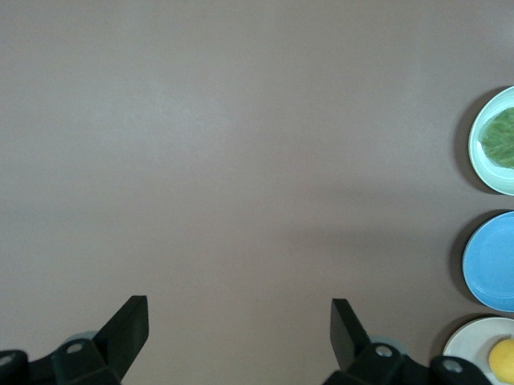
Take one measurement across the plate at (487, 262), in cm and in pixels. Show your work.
Real span ~ 16.5 cm
Opposite edges: (488, 221), (488, 305)
Span in pixels = 305 - 221 = 84 px
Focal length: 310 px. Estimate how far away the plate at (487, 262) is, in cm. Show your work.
Depth = focal length * real span / span in pixels = 310 * 16.5 / 84 = 60.9 cm
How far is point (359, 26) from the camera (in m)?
0.547
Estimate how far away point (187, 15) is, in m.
0.548
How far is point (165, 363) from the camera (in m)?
0.644
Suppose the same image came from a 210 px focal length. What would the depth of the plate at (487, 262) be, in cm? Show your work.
Depth = focal length * real span / span in pixels = 210 * 16.5 / 84 = 41.2 cm
